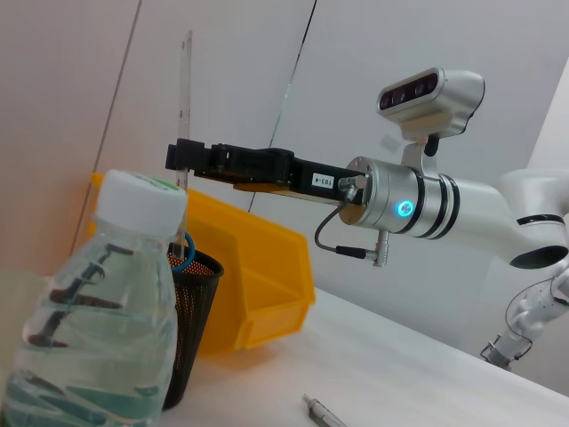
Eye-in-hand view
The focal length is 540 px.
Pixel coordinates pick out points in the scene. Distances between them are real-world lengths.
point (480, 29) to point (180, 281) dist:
26.5 inches.
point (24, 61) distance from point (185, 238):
8.4 inches.
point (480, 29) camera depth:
32.5 inches.
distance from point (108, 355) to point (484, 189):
14.8 inches.
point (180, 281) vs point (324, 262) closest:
Point (180, 281).
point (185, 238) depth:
17.3 inches.
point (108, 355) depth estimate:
7.7 inches.
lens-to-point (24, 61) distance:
18.7 inches.
